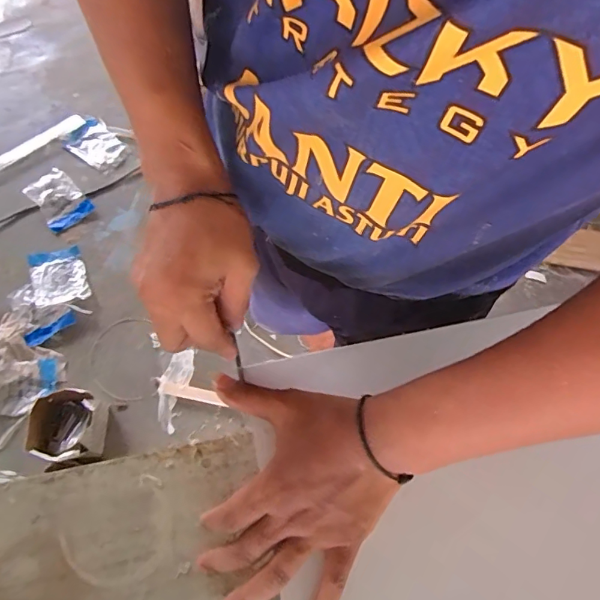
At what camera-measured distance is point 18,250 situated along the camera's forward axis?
1.32 metres

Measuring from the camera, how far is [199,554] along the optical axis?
34.0cm

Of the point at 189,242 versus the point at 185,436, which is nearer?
the point at 189,242

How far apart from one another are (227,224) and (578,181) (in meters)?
0.19

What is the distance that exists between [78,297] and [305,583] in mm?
1161

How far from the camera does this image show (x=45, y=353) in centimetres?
121.4

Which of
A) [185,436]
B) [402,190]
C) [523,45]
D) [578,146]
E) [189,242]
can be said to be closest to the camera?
[523,45]

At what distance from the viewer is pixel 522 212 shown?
225 millimetres

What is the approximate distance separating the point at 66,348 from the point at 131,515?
0.99 meters

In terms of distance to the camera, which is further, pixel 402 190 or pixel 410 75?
pixel 402 190

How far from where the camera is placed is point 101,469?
0.36 metres

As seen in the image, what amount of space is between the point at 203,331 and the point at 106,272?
111.0 cm

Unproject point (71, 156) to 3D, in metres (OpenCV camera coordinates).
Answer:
(-0.702, -0.439, 1.447)

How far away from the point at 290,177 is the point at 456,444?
0.18 meters

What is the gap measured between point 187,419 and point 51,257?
1.971 feet

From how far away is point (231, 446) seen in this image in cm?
36.9

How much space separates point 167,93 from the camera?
280mm

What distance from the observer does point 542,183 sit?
8.24 inches

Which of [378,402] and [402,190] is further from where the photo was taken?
[378,402]

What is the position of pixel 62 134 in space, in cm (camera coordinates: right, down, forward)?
(-75.3, -52.3, 149.2)

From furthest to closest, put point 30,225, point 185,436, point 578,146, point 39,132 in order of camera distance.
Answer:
point 39,132
point 30,225
point 185,436
point 578,146

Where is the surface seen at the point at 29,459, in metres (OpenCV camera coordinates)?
(-0.665, 0.391, 1.158)

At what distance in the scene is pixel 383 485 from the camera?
31.0 cm
